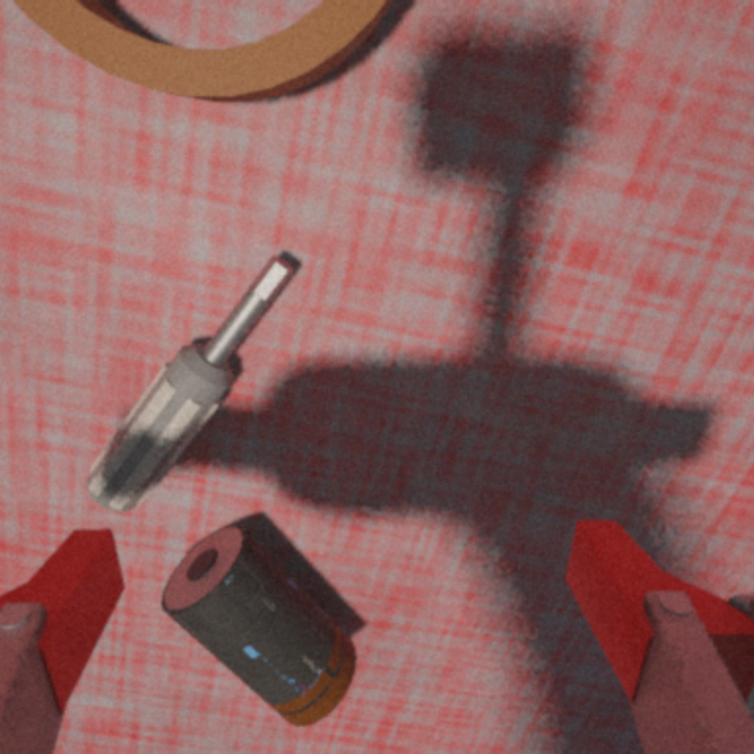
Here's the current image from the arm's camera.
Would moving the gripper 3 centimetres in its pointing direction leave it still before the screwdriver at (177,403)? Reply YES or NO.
YES.

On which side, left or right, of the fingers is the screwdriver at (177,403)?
Left.

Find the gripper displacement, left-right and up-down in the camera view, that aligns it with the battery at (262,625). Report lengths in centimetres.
Left by 2.4 centimetres, down by 5.2 centimetres.

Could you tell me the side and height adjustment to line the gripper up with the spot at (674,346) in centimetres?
Right by 9.6 centimetres, up by 2.5 centimetres.

